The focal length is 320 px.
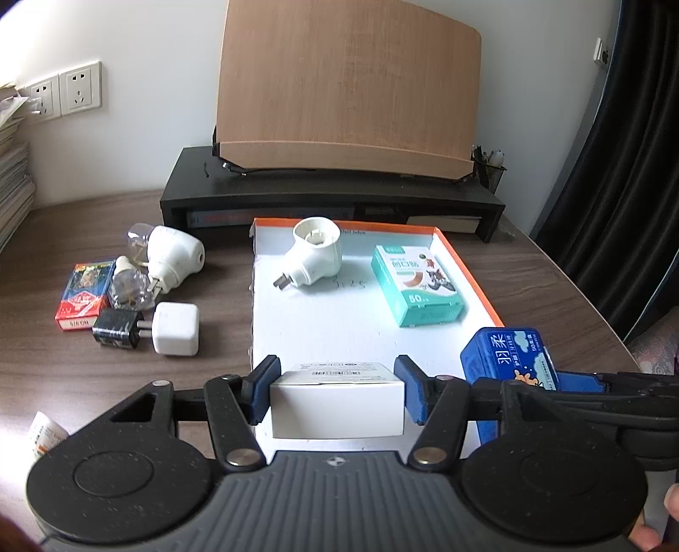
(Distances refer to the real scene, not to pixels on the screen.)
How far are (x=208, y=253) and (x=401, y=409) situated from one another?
0.31 metres

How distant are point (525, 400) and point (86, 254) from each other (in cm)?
46.3

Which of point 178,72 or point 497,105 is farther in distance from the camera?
point 497,105

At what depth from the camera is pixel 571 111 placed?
0.57 meters

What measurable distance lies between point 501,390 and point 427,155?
0.40 meters

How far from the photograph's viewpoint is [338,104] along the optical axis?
0.36 m

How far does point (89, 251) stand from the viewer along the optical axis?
324 millimetres

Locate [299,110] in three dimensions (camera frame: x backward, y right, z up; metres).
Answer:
(-0.350, -0.048, 0.225)

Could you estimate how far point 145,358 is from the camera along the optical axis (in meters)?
0.24

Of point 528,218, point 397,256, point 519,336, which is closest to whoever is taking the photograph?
point 519,336

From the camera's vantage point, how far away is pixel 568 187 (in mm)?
665

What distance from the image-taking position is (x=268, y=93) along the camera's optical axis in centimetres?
32.9

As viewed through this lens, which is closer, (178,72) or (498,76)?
(178,72)

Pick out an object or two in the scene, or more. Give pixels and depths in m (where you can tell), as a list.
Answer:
- black monitor riser (331,204)
- teal bandage box (416,284): 0.315 m
- black adapter (117,333): 0.227 m
- small white box (336,401): 0.120 m
- white charger cube (176,329): 0.234 m
- orange-rimmed white tray (354,329): 0.301 m

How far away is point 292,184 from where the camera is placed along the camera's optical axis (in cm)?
35.8

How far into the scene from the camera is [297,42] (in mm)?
303

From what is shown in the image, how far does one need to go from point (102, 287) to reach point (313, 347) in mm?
229

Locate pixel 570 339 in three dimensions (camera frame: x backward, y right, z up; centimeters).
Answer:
(-34.0, 31.5, -6.8)
